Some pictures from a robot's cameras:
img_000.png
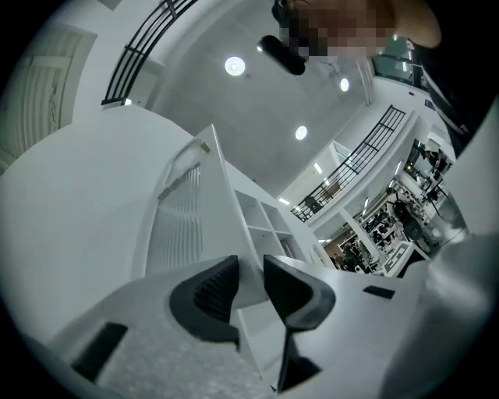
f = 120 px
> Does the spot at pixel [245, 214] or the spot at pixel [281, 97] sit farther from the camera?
The spot at pixel [281, 97], by depth.
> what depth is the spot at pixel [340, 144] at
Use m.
Depth: 4.44m.
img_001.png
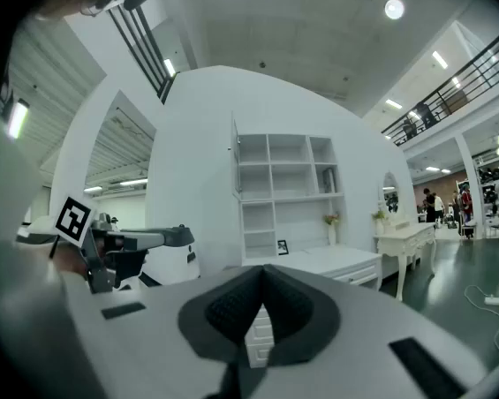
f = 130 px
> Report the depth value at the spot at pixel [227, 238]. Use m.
Depth: 1.30m.
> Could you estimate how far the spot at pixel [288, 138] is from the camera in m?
Looks like 1.26m.
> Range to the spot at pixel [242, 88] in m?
Somewhere near 1.60m.
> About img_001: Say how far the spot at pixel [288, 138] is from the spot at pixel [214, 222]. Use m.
Straight line: 1.14m.
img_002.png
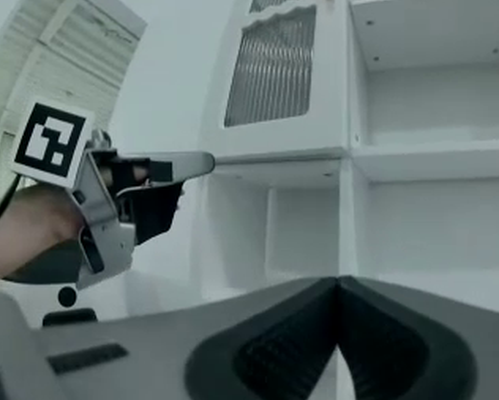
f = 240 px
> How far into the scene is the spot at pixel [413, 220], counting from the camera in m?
Estimated at 0.46m.
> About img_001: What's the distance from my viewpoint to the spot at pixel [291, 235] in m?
The spot at pixel [291, 235] sits about 1.28m away.
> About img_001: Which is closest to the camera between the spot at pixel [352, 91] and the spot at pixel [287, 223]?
the spot at pixel [287, 223]
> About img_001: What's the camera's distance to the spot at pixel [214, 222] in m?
I'd estimate 1.32m.
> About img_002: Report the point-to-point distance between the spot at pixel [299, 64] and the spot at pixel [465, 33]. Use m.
Around 0.40m.
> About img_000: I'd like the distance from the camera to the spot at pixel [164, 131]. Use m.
I'd estimate 1.25m.
